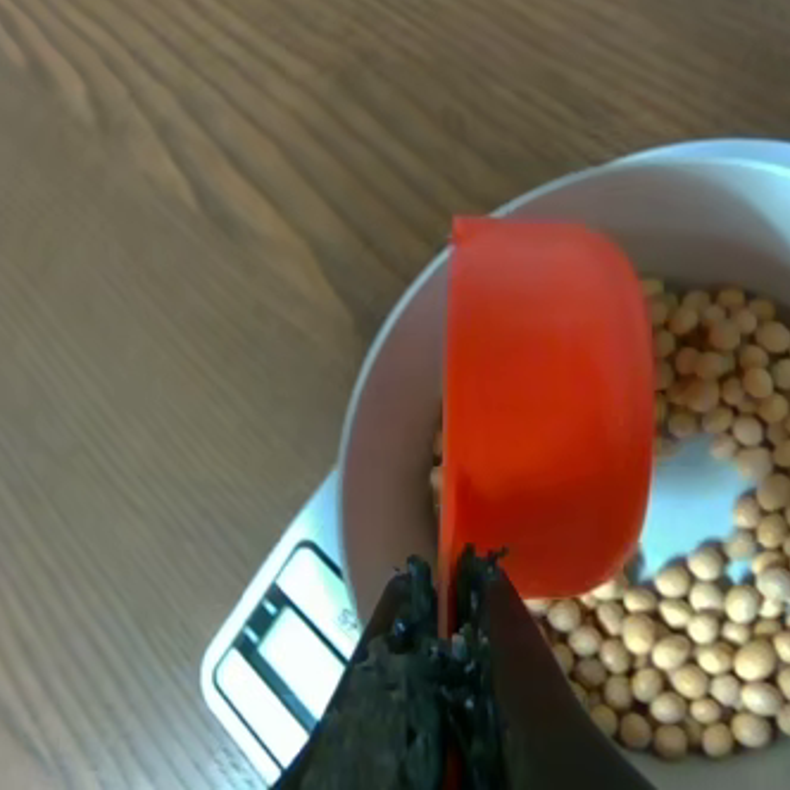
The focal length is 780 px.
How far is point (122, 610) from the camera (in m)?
0.263
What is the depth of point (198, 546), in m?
0.258
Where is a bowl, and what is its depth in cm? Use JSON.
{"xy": [753, 227], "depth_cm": 15.2}
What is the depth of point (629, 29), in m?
0.243
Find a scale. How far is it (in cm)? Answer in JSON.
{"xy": [286, 636], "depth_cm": 21.8}
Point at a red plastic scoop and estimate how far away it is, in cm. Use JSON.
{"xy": [546, 358], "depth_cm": 10.5}
